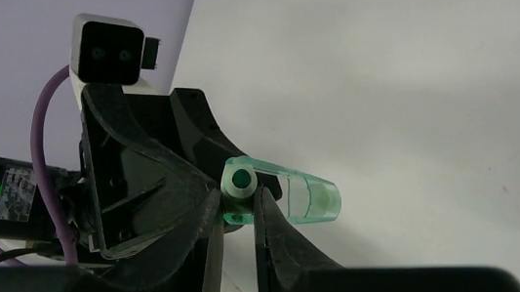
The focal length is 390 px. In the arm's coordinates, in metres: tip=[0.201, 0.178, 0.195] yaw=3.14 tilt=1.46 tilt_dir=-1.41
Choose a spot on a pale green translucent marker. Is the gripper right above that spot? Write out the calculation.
Pale green translucent marker: at (311, 198)
Where the gripper would land: (482, 249)
Offset right in the picture: about -0.004 m
Offset up in the picture: about 0.008 m
Picture right, in the arm's axes = (cos(yaw), sin(yaw)) = (cos(3.14), sin(3.14)) = (-1.000, 0.002)
Picture up, in the arm's axes = (-sin(yaw), cos(yaw)) = (-0.002, -1.000)
Move = offset right * picture right + offset up * picture up = -0.004 * (-1.000, 0.002) + 0.008 * (-0.002, -1.000) = (0.004, -0.008) m
New position = tip + move = (0.201, 0.178) + (0.004, -0.008) = (0.205, 0.170) m
Distance to move = sqrt(0.004^2 + (-0.008)^2) = 0.009 m
Lined up (within 0.02 m)? 0.009 < 0.02, so yes
